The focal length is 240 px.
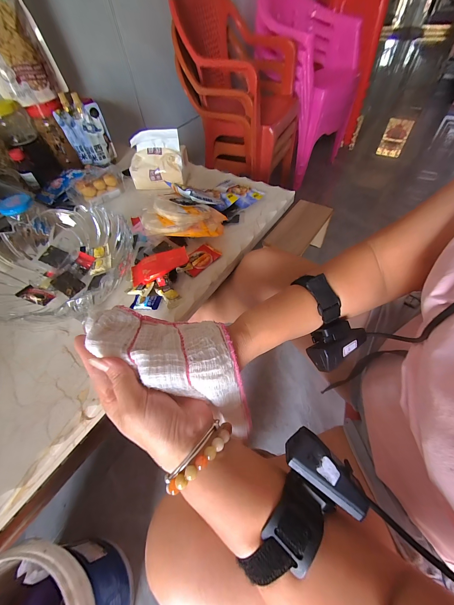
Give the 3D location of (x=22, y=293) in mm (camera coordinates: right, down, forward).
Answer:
(-309, -14, 360)

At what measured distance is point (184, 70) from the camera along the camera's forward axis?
811 mm

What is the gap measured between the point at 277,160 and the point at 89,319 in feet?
3.671

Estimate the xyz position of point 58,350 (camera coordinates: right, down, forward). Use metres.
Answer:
(-0.259, 0.073, 0.366)

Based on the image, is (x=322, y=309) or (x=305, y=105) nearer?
(x=322, y=309)

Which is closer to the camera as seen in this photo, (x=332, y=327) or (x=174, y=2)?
(x=332, y=327)

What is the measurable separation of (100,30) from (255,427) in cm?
135.8

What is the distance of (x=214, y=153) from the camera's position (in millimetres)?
1027

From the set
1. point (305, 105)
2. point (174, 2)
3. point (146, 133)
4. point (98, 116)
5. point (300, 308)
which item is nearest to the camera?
point (300, 308)

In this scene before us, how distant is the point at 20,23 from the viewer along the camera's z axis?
0.531 m

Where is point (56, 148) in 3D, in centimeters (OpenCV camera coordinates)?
(-47.4, -42.8, 66.4)

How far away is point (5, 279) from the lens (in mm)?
370

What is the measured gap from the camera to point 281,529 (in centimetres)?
17.5

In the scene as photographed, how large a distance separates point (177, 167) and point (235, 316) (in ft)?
1.303

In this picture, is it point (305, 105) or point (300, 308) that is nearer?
point (300, 308)

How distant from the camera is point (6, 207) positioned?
44.5 centimetres

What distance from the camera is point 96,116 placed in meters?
0.629

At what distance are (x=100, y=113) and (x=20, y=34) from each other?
0.182m

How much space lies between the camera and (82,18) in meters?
0.743

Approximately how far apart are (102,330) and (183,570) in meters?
0.213

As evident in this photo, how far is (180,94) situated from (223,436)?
1422 mm

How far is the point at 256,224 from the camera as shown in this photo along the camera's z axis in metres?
0.509

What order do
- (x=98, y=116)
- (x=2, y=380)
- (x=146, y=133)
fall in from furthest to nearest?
(x=98, y=116)
(x=146, y=133)
(x=2, y=380)
